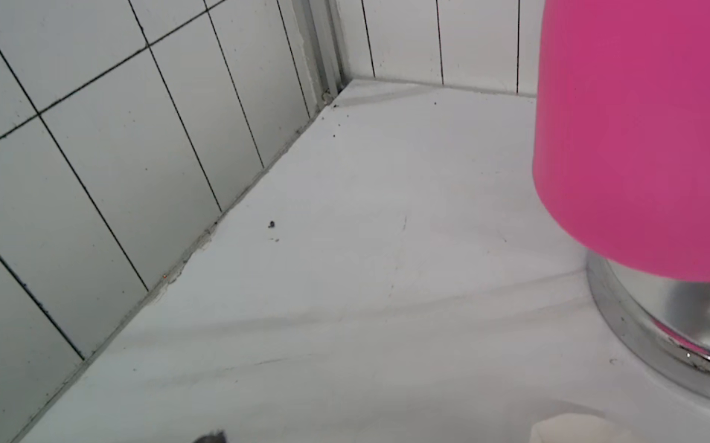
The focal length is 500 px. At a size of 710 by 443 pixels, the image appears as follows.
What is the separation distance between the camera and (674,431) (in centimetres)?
20.2

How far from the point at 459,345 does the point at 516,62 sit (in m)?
0.286

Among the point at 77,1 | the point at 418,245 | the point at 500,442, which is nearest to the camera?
the point at 500,442

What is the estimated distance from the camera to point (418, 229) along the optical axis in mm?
316

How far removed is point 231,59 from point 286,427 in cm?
29.4

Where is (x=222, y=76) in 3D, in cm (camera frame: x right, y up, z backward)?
(-10.4, 11.4, -43.2)

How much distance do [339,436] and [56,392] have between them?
206 mm

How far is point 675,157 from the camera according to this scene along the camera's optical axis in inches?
3.98

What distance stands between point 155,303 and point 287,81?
0.246 meters

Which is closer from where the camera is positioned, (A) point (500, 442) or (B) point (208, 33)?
(A) point (500, 442)

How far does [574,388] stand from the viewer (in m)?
0.225

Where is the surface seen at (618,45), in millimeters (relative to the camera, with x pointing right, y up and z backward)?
(58, 36, -99)

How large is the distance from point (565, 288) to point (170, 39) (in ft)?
1.047

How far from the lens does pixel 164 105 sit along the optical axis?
1.288ft

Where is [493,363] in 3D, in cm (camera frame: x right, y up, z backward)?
(6.9, -6.5, -24.3)

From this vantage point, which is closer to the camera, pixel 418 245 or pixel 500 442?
pixel 500 442

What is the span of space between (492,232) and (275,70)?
272 millimetres

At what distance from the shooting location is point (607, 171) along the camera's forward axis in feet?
0.370

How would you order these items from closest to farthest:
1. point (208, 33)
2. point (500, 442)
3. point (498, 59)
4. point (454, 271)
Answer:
point (500, 442), point (454, 271), point (208, 33), point (498, 59)

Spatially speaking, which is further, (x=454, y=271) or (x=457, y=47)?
(x=457, y=47)

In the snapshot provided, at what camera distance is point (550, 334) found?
246 millimetres

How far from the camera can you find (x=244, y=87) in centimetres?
45.1

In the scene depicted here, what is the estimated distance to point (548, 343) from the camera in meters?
0.243
